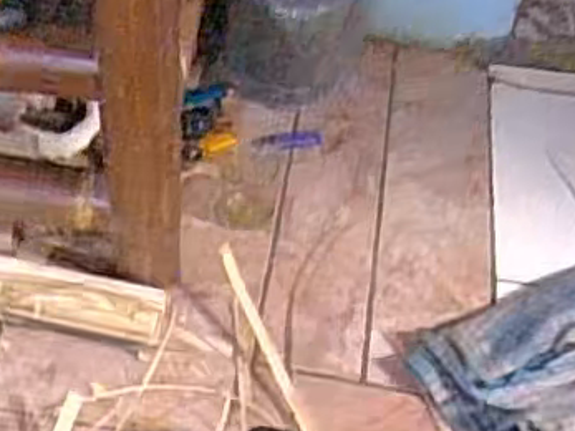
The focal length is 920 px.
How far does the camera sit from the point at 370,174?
3.989 feet

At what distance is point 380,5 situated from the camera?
1331 mm

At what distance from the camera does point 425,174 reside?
1226 mm

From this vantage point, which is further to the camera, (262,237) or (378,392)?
(262,237)

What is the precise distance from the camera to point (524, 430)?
0.96m

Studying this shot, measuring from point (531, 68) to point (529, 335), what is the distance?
1.538 feet

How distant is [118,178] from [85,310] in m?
0.17

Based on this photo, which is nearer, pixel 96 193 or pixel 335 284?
pixel 96 193

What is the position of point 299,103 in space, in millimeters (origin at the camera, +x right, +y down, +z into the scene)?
(14, -149, 1245)

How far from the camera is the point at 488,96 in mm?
1321

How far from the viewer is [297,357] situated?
103.8 centimetres

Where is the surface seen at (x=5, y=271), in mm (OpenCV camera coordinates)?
(-329, 65, 1049)

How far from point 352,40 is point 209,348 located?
1.715 feet

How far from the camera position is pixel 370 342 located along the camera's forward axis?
105.0cm

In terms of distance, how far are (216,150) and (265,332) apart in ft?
1.00

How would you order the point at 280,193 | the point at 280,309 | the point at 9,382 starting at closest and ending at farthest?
the point at 9,382
the point at 280,309
the point at 280,193

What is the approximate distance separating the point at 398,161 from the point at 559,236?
0.22m

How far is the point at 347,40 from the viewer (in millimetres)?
1326

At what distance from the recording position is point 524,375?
1009mm

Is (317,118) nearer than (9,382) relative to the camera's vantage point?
No

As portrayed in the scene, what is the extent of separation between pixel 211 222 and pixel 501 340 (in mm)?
371

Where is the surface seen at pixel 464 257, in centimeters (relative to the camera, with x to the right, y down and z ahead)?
(21.1, 5.1, 113.8)

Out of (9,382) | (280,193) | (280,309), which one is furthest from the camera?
(280,193)
